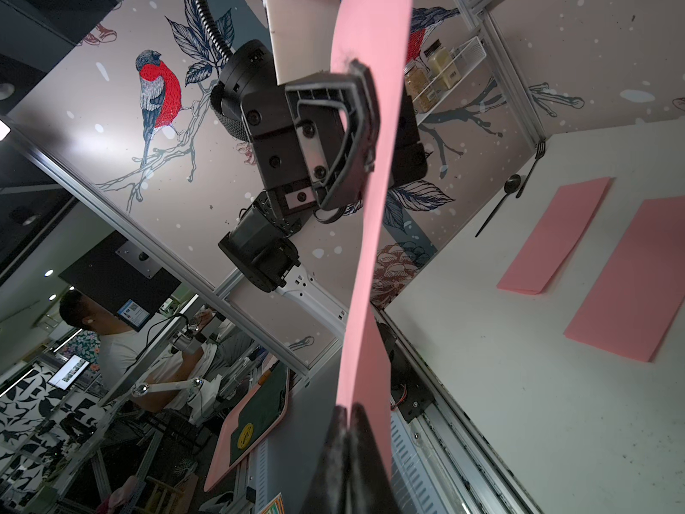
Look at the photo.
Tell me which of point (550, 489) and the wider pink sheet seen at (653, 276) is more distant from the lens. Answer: The wider pink sheet seen at (653, 276) is the more distant one.
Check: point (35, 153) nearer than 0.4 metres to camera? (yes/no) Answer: no
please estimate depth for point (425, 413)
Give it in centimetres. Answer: 55.5 centimetres or so.
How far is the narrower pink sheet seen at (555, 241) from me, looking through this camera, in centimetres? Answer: It's about 60.0 centimetres away.
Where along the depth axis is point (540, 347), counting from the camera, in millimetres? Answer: About 483 millimetres from the camera.
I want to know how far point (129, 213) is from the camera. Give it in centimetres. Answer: 72.7 centimetres from the camera.
